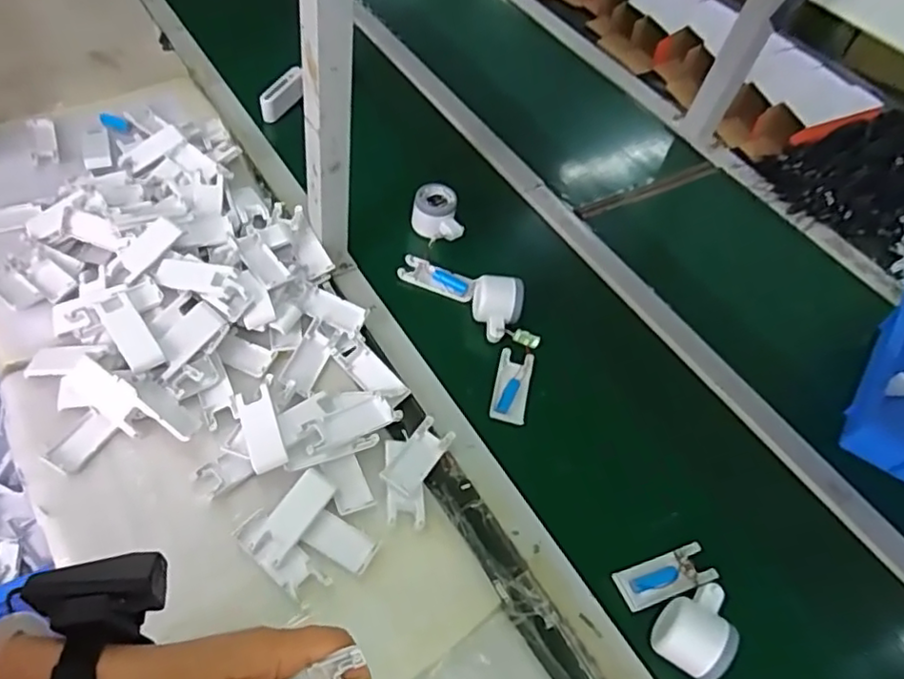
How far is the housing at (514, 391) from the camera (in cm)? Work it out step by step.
Edges: (526, 353), (513, 425)
Actual size ≈ 8.9 cm
Apparent size = √((526 − 513)² + (425 − 353)²) = 73 px
Focal length ≈ 610 px
Distance = focal length × actual size / apparent size = 610 × 8.9 / 73 = 74.4 cm
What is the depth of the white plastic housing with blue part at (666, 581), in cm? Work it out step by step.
Edges: (627, 606), (716, 569)
Actual size ≈ 9.7 cm
Apparent size = √((716 − 627)² + (606 − 569)²) = 96 px
Distance = focal length × actual size / apparent size = 610 × 9.7 / 96 = 61.6 cm
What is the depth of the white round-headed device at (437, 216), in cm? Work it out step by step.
Edges: (431, 183), (431, 242)
Actual size ≈ 8.3 cm
Apparent size = 242 − 183 = 59 px
Distance = focal length × actual size / apparent size = 610 × 8.3 / 59 = 85.8 cm
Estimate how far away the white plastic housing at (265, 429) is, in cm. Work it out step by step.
Edges: (260, 385), (282, 466)
Actual size ≈ 8.9 cm
Apparent size = √((282 − 260)² + (466 − 385)²) = 84 px
Distance = focal length × actual size / apparent size = 610 × 8.9 / 84 = 64.6 cm
